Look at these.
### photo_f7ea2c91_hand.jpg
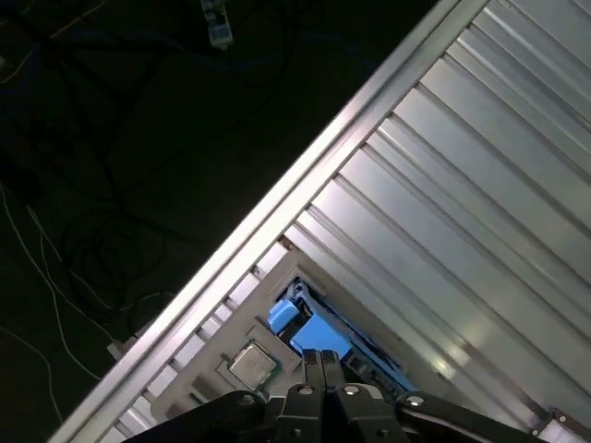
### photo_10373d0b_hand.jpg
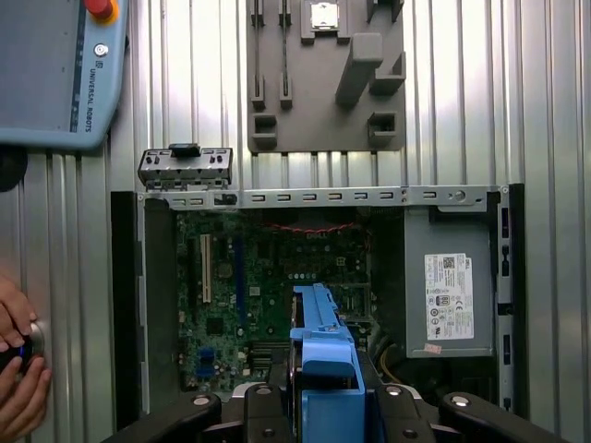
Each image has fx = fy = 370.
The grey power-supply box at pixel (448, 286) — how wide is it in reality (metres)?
Close to 0.078 metres.
